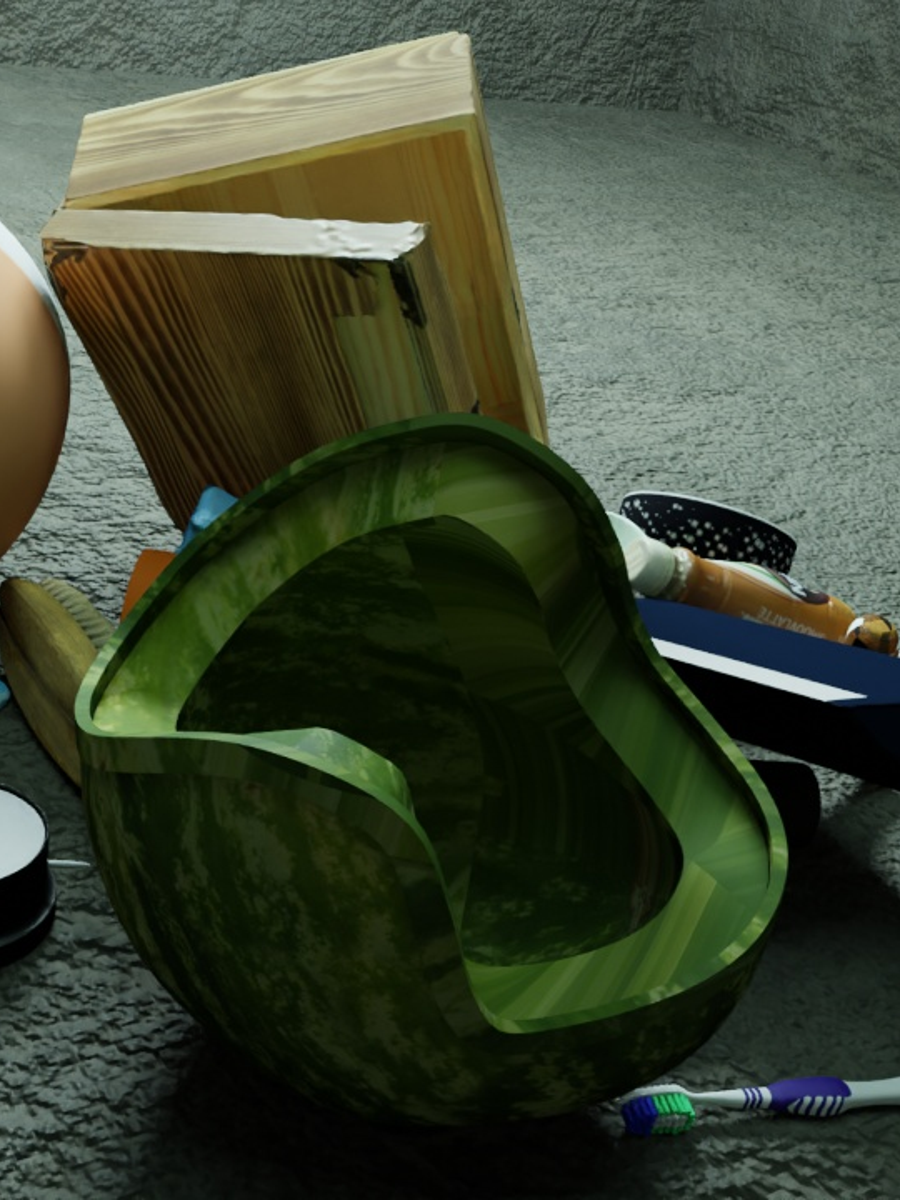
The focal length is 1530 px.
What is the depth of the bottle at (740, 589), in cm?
95.1
